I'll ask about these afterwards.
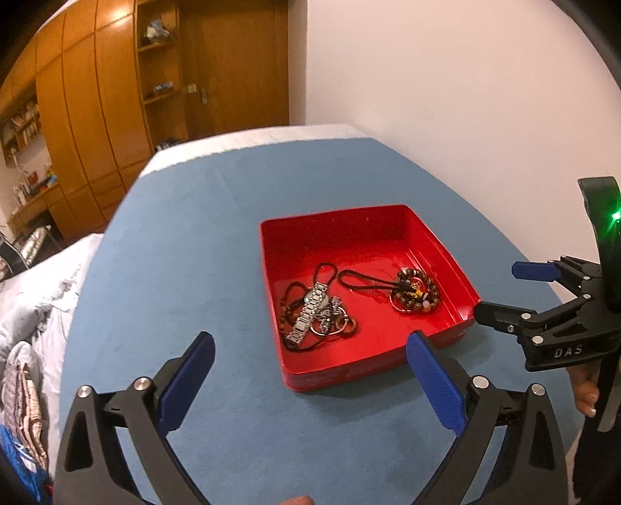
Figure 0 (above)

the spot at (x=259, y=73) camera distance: 179.4 centimeters
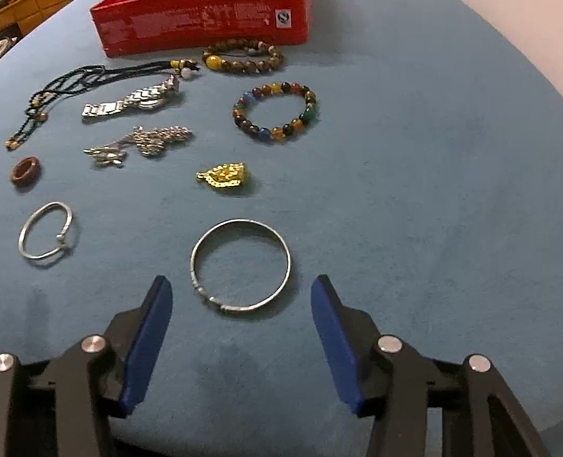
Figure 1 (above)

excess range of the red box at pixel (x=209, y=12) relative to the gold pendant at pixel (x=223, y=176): 7.8 centimeters
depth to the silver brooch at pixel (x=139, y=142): 20.3 centimeters
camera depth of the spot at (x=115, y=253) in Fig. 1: 16.1 centimeters
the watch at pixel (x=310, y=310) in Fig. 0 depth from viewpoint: 29.3 centimeters
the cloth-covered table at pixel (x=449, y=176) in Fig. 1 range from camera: 18.8 centimeters
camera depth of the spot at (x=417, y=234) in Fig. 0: 36.2 centimeters
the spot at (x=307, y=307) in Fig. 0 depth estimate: 29.7 centimeters
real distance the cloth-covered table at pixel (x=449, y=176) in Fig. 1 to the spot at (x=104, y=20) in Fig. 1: 37.5 centimeters
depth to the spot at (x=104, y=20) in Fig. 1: 26.3 centimeters
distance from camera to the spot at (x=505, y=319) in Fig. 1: 13.6 centimeters
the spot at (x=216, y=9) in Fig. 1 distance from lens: 25.9 centimeters
